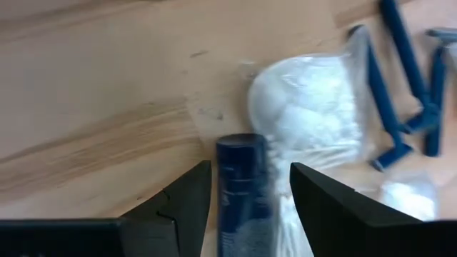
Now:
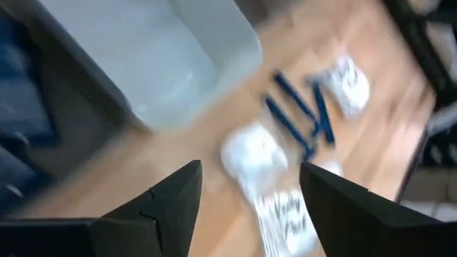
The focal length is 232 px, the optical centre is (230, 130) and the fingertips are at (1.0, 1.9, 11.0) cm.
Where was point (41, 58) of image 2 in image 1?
out of view
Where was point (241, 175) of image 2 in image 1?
[276, 134]
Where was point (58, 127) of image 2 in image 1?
out of view
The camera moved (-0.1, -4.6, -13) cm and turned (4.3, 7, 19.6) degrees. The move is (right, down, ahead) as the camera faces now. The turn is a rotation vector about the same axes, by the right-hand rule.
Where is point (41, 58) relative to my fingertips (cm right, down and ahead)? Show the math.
Match in image 1: out of view, so can't triangulate
Estimated depth ≈ 20.9 cm
Right of the camera ≈ -17.2 cm
Down from the camera ≈ -6.6 cm
Offset = (right, down, depth) - fingertips = (-17.2, -6.6, 20.9) - (1.0, 1.9, 11.0) = (-18.2, -8.5, 9.9) cm
If I closed now, would that point be between the fingertips? no
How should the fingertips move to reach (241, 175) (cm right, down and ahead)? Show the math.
Match in image 1: (276, 134)
Lens distortion: small
Corrected for the turn = (276, 134) rotated by (-4.3, -7, -19.6) degrees = (249, 140)
Parallax in y = 140 - 175 = -35 px
Pixels from centre = 140 - 130 = 10 px
Depth = (focal length * move down - pixels from centre * move ahead) / parallax = (232 * (-4.6) - 10 * (-13)) / (-35) = (-1067.2 - (-130)) / (-35) = -937.2 / (-35) = 26.8 cm
Right of the camera = (x - centre x) * depth / focal length = (241 - 230) * 26.8 / 232 = 1.3 cm
Down from the camera = (y - centre y) * depth / focal length = (175 - 130) * 26.8 / 232 = 5.2 cm
Offset = (right, down, depth) - fingertips = (1.3, 5.2, 26.8) - (1.0, 1.9, 11.0) = (0.3, 3.3, 15.8) cm
If I closed now, would that point be between the fingertips? no
